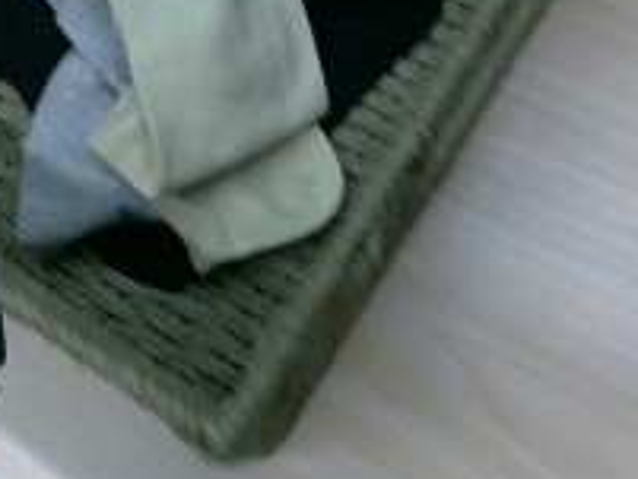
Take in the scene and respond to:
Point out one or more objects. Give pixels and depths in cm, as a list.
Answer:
- grey sock (61, 172): 25.9 cm
- cream sock (220, 77): 24.2 cm

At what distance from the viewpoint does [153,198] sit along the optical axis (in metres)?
0.253

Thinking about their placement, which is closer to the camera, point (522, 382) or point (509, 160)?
point (522, 382)

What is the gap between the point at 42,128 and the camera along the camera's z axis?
0.263 metres

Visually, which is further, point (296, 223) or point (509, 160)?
point (509, 160)

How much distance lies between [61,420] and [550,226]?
7.90 inches

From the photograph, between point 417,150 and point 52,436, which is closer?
point 417,150

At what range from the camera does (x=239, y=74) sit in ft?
0.808

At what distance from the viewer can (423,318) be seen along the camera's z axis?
10.43 inches

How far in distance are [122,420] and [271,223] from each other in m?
0.093

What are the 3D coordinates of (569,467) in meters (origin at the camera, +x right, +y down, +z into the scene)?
(0.085, 0.078, 0.249)

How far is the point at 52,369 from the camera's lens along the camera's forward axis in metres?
0.267

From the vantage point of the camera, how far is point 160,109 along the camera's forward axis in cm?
23.4

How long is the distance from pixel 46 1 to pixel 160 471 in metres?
0.201

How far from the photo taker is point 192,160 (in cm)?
23.9

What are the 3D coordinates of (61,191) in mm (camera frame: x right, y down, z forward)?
(-99, -18, 257)

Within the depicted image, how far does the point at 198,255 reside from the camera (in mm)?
254

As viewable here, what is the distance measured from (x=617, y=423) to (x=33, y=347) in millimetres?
218
